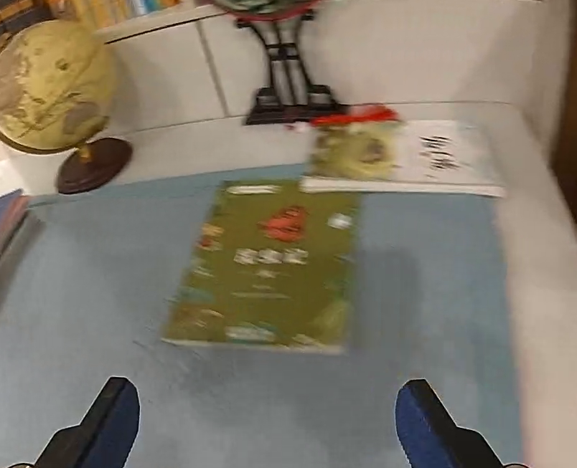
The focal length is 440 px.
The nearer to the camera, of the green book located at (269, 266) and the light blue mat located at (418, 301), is the light blue mat.
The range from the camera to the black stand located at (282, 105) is 25.0 inches.
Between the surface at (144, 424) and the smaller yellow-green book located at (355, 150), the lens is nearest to the surface at (144, 424).
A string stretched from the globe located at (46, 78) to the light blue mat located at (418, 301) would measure 19.5 inches.
